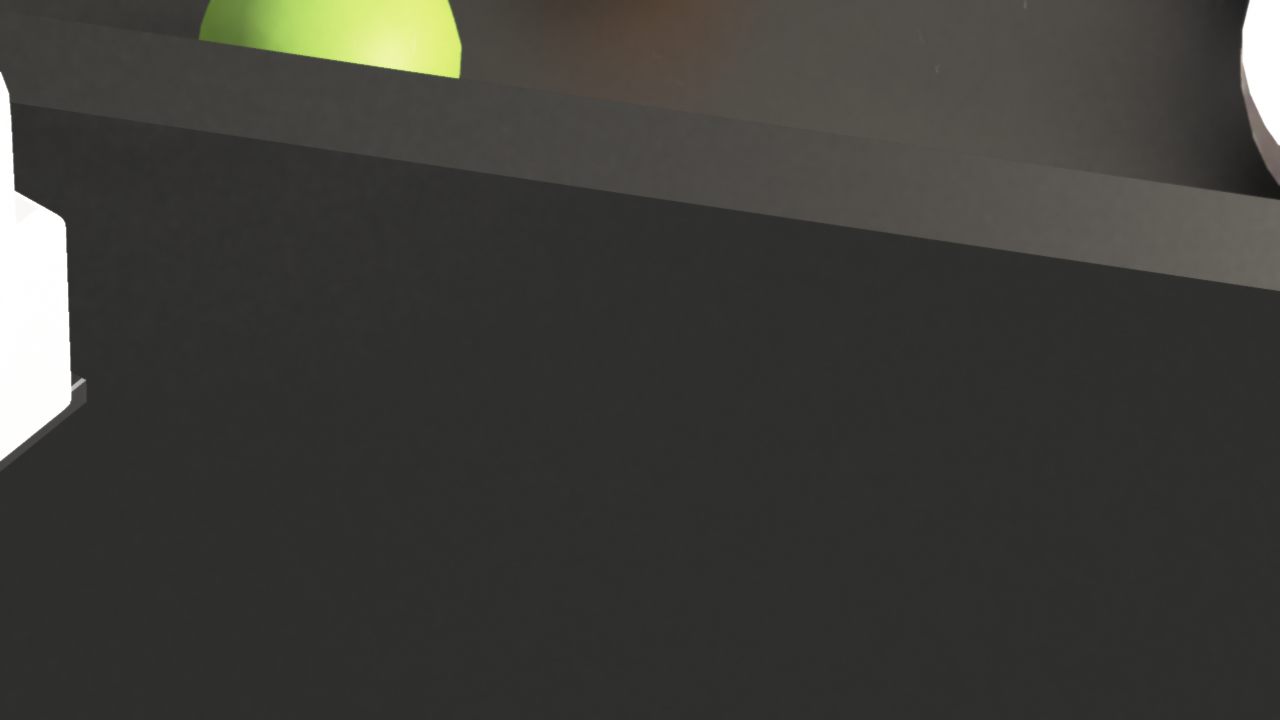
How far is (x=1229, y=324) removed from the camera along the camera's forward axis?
55.2 centimetres

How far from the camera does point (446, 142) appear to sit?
21.58 inches

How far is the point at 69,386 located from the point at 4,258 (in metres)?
0.070

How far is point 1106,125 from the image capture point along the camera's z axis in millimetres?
890

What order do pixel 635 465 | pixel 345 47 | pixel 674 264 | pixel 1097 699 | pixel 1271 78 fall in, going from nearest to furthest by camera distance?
pixel 674 264
pixel 635 465
pixel 1097 699
pixel 345 47
pixel 1271 78

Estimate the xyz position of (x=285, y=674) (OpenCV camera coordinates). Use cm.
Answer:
(-7.4, 6.6, 68.1)

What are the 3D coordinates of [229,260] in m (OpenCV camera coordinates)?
(-0.072, -0.017, 0.572)

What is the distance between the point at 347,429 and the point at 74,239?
6.6 centimetres

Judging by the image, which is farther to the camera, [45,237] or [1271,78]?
[1271,78]

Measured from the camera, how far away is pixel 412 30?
816 mm

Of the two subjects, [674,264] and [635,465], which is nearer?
[674,264]

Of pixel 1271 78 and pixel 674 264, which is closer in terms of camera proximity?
pixel 674 264

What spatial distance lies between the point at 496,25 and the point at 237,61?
34.2 cm

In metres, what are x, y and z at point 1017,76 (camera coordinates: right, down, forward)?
(0.104, -0.078, 0.898)

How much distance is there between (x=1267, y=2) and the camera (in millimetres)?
866

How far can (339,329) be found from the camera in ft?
1.916

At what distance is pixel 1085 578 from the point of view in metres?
0.617

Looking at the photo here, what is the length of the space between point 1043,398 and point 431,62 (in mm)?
287

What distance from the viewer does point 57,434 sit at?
2.039 ft

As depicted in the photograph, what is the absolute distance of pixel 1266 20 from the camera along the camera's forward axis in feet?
2.857

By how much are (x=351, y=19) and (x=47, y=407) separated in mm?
299

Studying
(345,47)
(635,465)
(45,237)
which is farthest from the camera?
(345,47)

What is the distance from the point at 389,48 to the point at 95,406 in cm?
22.0
